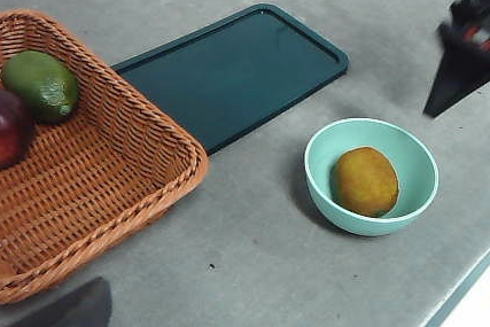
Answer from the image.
**Question:** Check whether the width of the orange-brown fruit at [366, 180] is under 3 cm.
1: Yes
2: No
**Answer:** 2

**Question:** What is the true 3D distance from the orange-brown fruit at [366, 180] to the grey desk at [275, 322]?
1: 5.8 cm
2: 14.6 cm
3: 9.2 cm
4: 3.7 cm
**Answer:** 2

